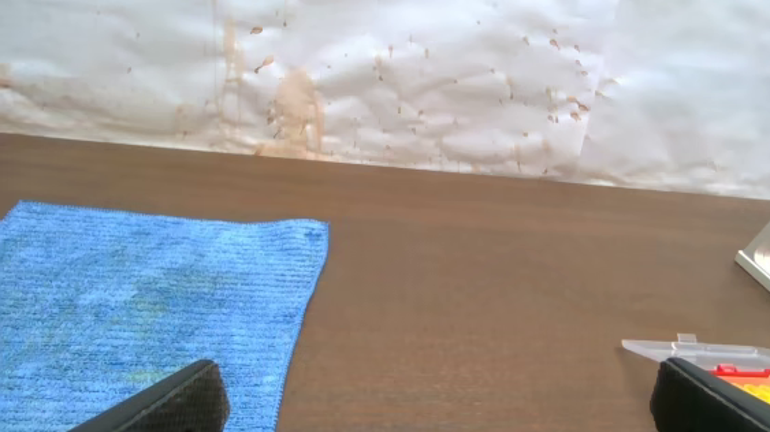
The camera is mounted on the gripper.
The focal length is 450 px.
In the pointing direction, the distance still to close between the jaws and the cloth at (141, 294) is 0.19 m.
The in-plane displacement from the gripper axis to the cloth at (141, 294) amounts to 0.24 m left and 0.13 m down.
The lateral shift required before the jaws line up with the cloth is 0.24 m left.
